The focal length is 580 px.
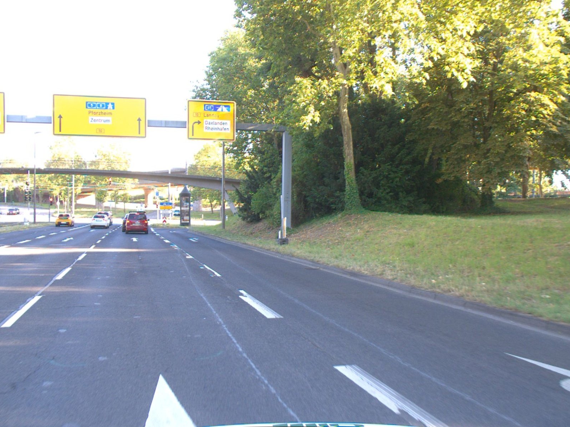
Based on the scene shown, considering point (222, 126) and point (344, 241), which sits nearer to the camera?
point (344, 241)

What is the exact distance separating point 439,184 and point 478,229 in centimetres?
1740

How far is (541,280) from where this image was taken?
35.0ft

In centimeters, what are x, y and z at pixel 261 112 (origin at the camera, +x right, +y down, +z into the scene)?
(-207, -860, 5117)

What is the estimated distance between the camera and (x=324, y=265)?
679 inches

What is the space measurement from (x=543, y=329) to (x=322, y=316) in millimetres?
3177

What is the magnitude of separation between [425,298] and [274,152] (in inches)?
1213

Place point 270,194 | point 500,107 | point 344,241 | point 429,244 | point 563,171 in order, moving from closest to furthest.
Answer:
1. point 429,244
2. point 344,241
3. point 563,171
4. point 500,107
5. point 270,194

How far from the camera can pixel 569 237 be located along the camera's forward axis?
14.5m

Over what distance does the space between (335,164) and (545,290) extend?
22239 mm

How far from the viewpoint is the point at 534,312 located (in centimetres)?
850

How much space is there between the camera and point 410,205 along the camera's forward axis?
3168cm

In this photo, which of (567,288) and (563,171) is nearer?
(567,288)

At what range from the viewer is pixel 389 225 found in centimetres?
2401

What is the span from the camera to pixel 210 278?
14078 millimetres

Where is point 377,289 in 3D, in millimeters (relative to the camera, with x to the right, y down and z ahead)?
(1950, 1530, 12151)

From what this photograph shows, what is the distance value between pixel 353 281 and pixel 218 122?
1795cm

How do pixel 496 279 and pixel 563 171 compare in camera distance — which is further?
pixel 563 171

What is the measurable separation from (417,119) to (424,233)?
52.5ft

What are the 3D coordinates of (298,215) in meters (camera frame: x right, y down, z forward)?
(0.78, 0.10, 33.63)

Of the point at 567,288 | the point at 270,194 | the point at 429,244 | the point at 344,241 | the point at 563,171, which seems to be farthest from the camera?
the point at 270,194

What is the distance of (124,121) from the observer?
28.9 m

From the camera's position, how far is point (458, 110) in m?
32.9
